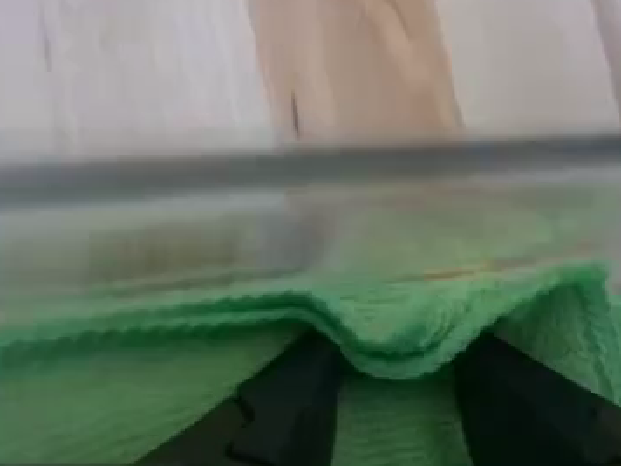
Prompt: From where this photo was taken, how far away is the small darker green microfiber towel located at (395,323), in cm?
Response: 10 centimetres

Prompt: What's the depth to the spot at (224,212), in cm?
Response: 12 centimetres

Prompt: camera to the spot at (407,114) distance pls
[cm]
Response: 13 centimetres

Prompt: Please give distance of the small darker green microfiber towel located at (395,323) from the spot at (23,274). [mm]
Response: 69 millimetres

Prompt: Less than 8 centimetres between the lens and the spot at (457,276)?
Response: No

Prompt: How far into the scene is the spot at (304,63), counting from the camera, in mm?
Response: 122 millimetres

